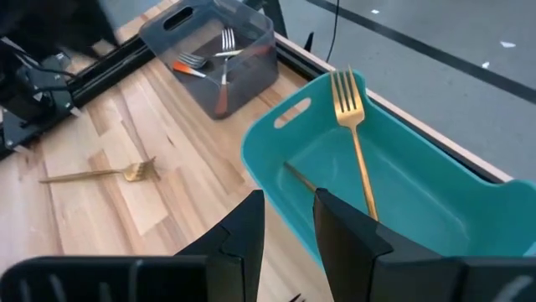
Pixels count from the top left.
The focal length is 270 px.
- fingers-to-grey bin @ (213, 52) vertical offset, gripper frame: up: 5 cm
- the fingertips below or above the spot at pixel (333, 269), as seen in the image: above
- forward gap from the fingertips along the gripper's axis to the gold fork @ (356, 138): 15 cm
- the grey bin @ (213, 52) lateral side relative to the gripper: left
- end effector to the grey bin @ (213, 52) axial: 39 cm
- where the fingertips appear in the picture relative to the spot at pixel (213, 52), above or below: below
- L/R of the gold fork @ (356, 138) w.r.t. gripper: right
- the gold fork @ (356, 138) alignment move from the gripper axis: right: 7 cm and down: 2 cm
